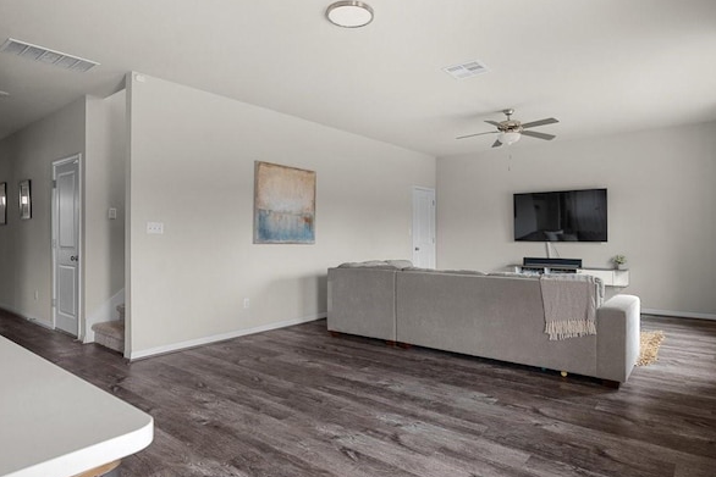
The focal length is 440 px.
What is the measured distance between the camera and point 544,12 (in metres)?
3.03

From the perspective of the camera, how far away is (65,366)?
12.7 feet

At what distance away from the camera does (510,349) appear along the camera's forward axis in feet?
12.0

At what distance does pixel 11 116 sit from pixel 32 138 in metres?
0.41

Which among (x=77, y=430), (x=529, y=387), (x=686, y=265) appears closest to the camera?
(x=77, y=430)

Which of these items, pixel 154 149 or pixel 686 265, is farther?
pixel 686 265

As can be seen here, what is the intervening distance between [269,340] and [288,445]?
2460mm

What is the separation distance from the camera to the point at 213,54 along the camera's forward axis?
12.2ft

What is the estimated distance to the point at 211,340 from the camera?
4.67m

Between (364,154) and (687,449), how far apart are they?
537 centimetres

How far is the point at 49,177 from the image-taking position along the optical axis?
5.51 metres

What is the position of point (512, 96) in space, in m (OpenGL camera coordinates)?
(1.70, 1.56, -4.80)

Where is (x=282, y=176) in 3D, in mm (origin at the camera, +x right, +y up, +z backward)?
(-925, 767, -5424)

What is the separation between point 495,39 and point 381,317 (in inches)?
108

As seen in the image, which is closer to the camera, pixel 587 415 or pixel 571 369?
pixel 587 415

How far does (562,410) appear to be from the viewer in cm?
279

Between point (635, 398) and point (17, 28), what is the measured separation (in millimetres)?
5172

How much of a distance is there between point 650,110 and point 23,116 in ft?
25.5

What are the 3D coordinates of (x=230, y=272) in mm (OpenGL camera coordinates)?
(-1419, -382, -4887)

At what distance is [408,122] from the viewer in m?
5.89

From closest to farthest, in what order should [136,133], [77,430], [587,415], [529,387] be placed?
1. [77,430]
2. [587,415]
3. [529,387]
4. [136,133]

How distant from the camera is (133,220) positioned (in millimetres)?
4100
